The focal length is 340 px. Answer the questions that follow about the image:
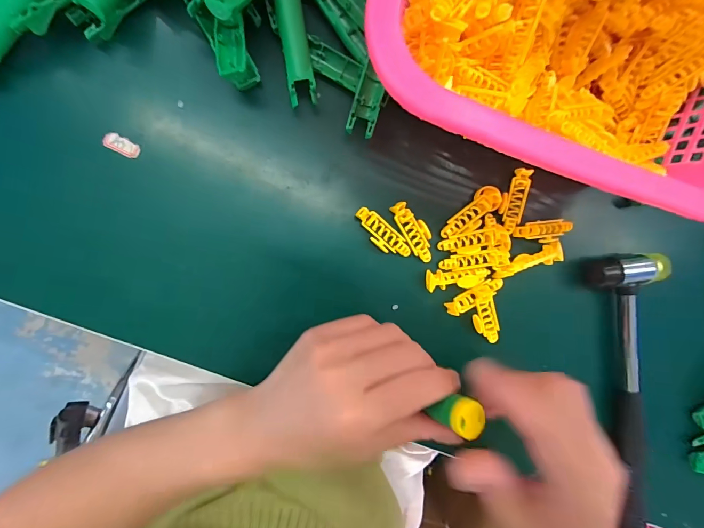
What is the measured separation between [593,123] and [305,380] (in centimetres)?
23.6

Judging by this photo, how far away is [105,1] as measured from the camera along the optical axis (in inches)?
7.82

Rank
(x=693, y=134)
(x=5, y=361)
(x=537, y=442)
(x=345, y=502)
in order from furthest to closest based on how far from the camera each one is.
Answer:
1. (x=5, y=361)
2. (x=345, y=502)
3. (x=693, y=134)
4. (x=537, y=442)

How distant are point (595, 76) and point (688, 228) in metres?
0.183

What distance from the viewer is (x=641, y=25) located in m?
0.226

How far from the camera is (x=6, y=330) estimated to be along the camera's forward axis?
0.938 meters

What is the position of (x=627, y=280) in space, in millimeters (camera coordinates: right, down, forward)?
(219, 13, 270)

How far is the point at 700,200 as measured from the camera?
0.210 meters

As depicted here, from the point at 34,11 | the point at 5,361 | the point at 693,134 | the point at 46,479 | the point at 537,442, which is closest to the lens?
the point at 537,442

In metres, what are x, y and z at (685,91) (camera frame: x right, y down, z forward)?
(0.231, -0.120, 0.235)

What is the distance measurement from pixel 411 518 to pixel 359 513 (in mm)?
145

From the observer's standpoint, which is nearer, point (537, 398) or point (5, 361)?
point (537, 398)

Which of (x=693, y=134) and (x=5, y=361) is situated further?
(x=5, y=361)

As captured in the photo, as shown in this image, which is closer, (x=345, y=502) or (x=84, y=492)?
(x=84, y=492)

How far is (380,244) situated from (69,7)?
0.242 meters

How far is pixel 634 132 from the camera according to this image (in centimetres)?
24.9

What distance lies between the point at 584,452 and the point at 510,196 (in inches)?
6.82

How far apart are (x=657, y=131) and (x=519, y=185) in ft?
0.326

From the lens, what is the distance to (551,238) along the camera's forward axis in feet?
0.883

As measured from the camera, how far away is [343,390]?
168 mm

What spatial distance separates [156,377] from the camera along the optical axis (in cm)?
34.9

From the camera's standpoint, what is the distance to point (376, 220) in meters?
0.245

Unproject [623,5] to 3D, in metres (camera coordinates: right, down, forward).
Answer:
(0.177, -0.168, 0.221)
